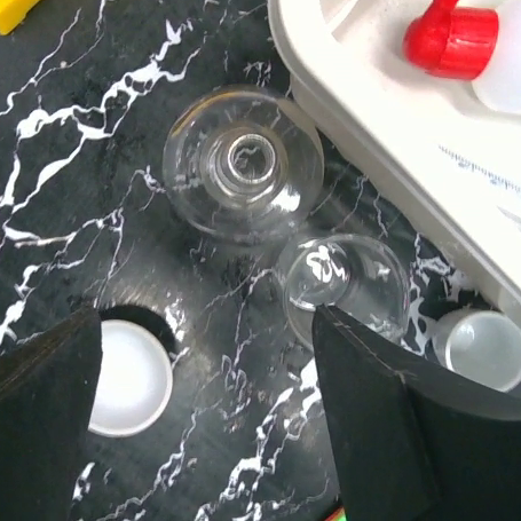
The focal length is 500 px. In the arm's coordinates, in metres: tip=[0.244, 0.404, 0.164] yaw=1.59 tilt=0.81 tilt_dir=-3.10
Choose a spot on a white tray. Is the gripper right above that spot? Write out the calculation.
White tray: pixel (391, 111)
Where the gripper would land: (203, 266)
Error right in the image ≈ 0.059 m
Error up in the image ≈ 0.058 m
Image right, in the arm's axes = (cos(yaw), sin(yaw)) = (cos(1.59), sin(1.59)) = (-0.019, 1.000)
Image up, in the arm's axes = (-sin(yaw), cos(yaw)) = (-1.000, -0.019)
Move = error right × image right + error up × image up = 0.059 × (-0.019, 1.000) + 0.058 × (-1.000, -0.019) = (-0.059, 0.058) m
Goal = tip + move = (0.244, 0.404) + (-0.059, 0.058) = (0.185, 0.462) m
Length of the move = √((-0.059)² + 0.058²) = 0.083 m
Lined up (within 0.02 m)? 0.083 ≥ 0.02, so no
